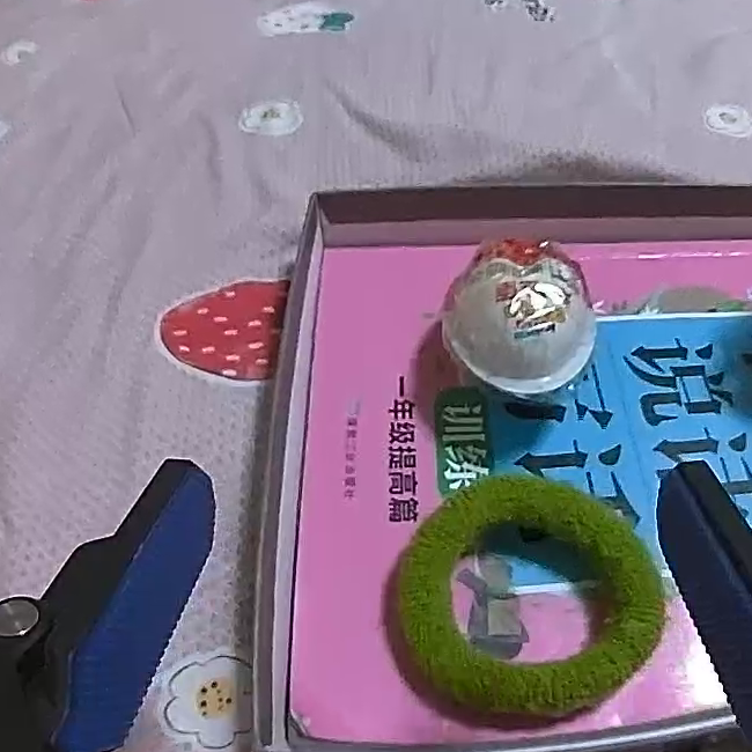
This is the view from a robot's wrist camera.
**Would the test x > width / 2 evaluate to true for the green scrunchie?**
yes

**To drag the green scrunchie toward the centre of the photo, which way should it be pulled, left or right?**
left

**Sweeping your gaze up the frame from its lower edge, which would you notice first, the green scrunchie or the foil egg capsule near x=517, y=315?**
the green scrunchie

